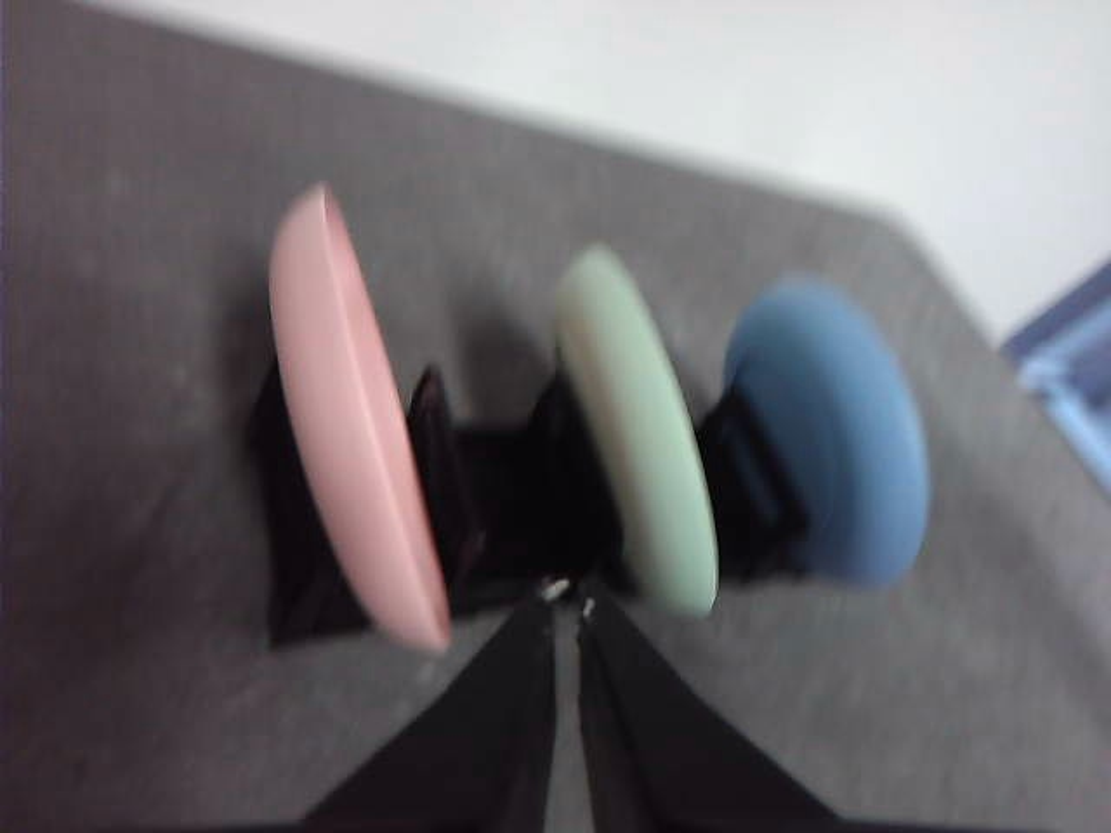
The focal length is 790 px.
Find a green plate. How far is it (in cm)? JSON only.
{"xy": [615, 363], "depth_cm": 32.9}
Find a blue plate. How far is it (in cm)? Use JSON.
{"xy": [811, 365], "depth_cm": 44.3}
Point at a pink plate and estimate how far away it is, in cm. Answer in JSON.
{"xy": [337, 377], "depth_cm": 24.1}
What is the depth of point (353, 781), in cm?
7.4
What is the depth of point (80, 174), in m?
0.458
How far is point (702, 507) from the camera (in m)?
0.323
